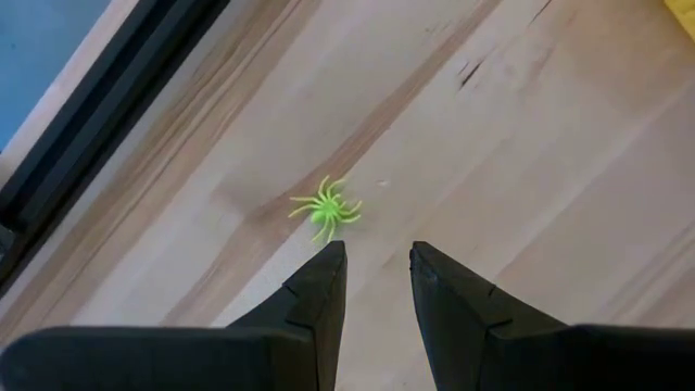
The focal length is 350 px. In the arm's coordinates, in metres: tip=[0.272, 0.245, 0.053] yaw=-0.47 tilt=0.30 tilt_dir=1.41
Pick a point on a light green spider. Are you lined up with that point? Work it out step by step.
Light green spider: pixel (329, 213)
Spot straight below the gripper: (383, 228)
Gap right in the picture ≈ -0.026 m
Gap up in the picture ≈ 0.007 m
Picture right, in the arm's axes = (cos(yaw), sin(yaw)) = (cos(-0.47), sin(-0.47)) = (0.892, -0.453)
Picture up, in the arm's axes = (-sin(yaw), cos(yaw)) = (0.453, 0.892)
Move = gap right · picture right + gap up · picture up = -0.026 · (0.892, -0.453) + 0.007 · (0.453, 0.892) = (-0.020, 0.018) m
New position = tip + move = (0.272, 0.245) + (-0.020, 0.018) = (0.252, 0.263) m
Distance to move = √((-0.020)² + 0.018²) = 0.027 m
Lined up (within 0.02 m)? 0.027 ≥ 0.02, so no
